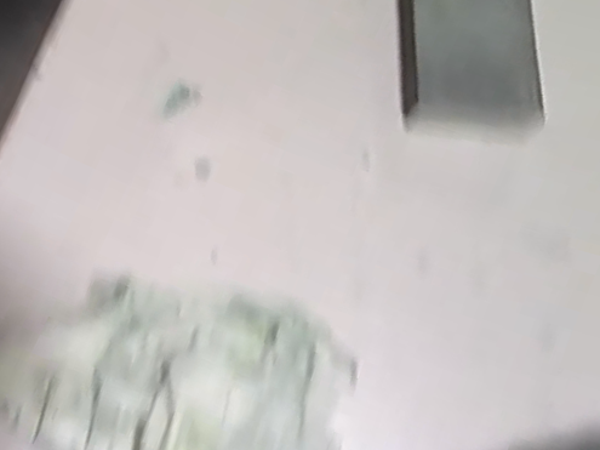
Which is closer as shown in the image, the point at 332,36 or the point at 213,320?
the point at 213,320

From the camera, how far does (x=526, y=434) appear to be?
36.1cm

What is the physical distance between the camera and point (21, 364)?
0.282 m

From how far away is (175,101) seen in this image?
39.1cm

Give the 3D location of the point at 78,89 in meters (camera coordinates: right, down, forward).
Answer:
(-0.128, -0.078, 0.398)

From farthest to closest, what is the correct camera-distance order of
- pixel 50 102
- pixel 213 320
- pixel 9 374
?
pixel 50 102
pixel 213 320
pixel 9 374

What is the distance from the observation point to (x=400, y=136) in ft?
1.338

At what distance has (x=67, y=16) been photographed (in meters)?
0.421

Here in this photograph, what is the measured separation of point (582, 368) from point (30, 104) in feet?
1.084

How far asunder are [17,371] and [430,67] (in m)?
0.264

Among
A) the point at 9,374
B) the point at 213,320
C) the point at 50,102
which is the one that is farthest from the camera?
the point at 50,102

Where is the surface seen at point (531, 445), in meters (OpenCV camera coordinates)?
(0.112, 0.107, 0.360)

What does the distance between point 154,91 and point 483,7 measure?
7.52 inches

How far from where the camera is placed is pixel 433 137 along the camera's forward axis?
0.406 meters

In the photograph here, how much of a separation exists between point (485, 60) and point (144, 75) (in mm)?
190

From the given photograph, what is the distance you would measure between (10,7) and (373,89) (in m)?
1.311

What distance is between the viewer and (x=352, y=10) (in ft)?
1.418

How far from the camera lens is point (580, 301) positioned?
38.4 centimetres

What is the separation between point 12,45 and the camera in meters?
1.457

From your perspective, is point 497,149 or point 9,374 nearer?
point 9,374

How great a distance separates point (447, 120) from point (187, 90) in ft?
0.480

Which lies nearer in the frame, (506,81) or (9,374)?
(9,374)

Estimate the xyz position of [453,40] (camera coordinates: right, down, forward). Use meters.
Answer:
(0.085, -0.102, 0.399)
